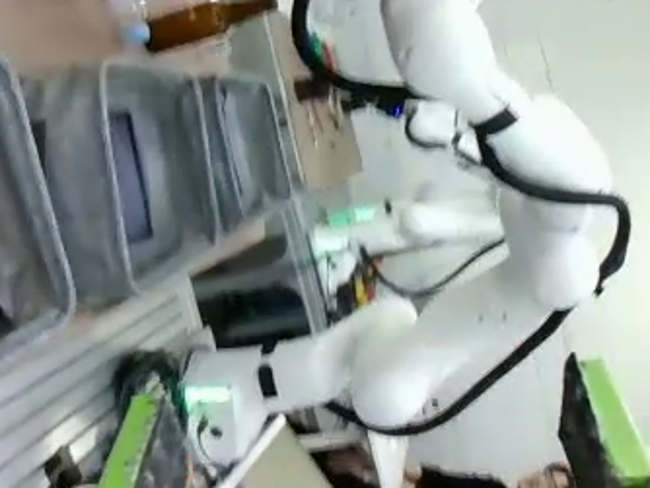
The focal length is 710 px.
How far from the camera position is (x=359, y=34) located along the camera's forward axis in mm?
3514

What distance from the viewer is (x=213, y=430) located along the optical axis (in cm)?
111.5

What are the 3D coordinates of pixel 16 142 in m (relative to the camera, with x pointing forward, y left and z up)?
(0.510, 0.241, 0.077)

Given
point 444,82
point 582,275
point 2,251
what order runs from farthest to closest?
point 582,275
point 444,82
point 2,251

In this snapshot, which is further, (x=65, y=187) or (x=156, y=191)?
(x=156, y=191)

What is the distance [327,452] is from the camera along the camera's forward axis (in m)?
2.401

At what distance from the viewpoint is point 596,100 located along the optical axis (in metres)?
3.402

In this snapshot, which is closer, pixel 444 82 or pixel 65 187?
pixel 65 187

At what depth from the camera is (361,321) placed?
1.118m

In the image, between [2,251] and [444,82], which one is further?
[444,82]

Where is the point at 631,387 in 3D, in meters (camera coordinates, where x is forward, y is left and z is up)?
(3.691, -1.732, -0.835)

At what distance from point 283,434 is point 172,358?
1.393 feet

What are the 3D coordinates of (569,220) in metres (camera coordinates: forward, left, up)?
(0.778, -0.281, 0.025)

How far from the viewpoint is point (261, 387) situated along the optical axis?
1.107 meters

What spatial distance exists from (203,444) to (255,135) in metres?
0.528

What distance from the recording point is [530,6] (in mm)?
3361

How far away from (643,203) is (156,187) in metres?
3.232

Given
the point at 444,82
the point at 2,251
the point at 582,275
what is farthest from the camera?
the point at 582,275

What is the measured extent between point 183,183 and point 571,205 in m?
0.466

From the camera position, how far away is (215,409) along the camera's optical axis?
1.103 m

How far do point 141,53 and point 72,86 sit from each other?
1.191 ft

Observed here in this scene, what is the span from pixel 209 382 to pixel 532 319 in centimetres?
51.6

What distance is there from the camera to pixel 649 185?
3442 mm
